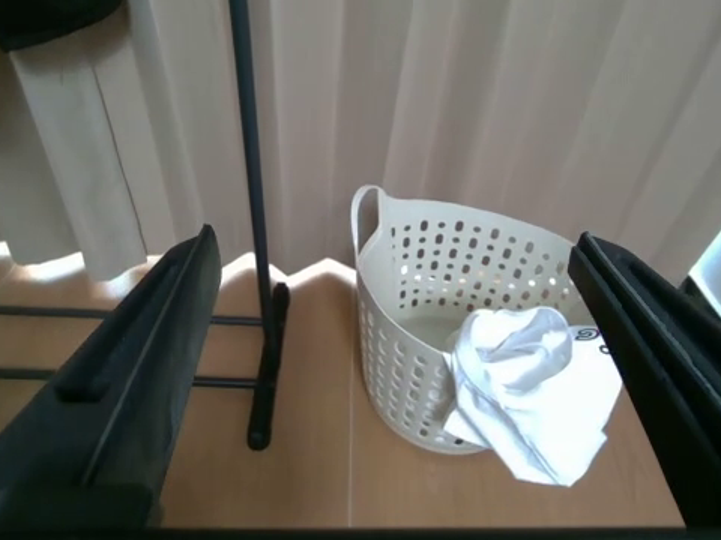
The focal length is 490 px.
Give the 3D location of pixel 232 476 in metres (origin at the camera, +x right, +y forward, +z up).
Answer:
(-0.225, 0.836, -0.363)

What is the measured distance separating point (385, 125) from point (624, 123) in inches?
19.46

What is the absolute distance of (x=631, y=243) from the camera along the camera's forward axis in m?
1.19

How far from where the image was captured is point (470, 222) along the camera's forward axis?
97.2cm

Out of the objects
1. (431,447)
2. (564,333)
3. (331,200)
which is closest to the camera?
(564,333)

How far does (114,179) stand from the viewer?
103.9 centimetres

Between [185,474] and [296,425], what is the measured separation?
8.40 inches

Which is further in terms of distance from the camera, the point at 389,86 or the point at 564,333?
the point at 389,86

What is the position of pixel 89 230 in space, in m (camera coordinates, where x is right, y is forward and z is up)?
(-0.602, 1.062, 0.088)

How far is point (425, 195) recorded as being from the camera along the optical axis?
1096 mm

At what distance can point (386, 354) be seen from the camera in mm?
794

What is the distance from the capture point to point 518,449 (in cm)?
63.1

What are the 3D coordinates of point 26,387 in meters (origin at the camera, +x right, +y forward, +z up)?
(-0.656, 0.931, -0.232)

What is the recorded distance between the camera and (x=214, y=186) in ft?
3.50

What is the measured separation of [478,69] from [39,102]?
0.82m

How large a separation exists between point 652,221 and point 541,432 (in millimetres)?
806

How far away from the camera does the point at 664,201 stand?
3.658 feet

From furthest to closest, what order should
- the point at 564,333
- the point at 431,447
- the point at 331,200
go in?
the point at 331,200 > the point at 431,447 > the point at 564,333

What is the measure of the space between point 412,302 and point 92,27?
82.9cm

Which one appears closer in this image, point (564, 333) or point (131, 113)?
point (564, 333)

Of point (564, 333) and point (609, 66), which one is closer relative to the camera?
point (564, 333)

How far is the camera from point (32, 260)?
3.807 feet

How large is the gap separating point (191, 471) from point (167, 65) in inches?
28.54
